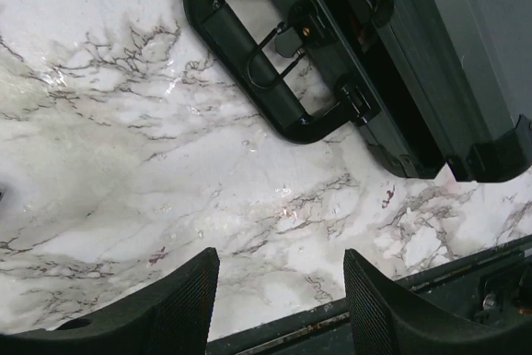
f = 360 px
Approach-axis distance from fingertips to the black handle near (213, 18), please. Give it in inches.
6
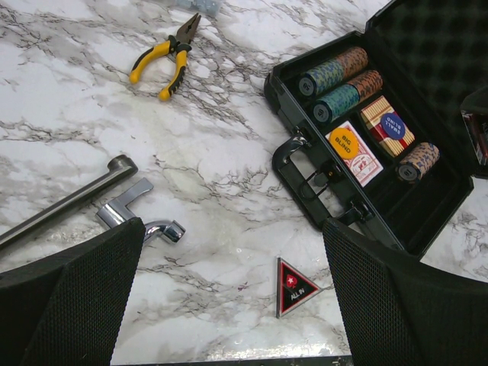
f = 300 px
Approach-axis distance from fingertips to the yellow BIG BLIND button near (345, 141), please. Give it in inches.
10
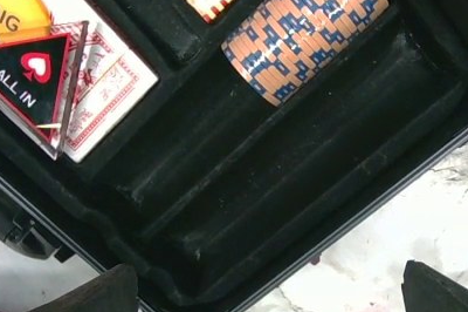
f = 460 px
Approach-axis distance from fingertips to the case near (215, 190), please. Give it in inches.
4
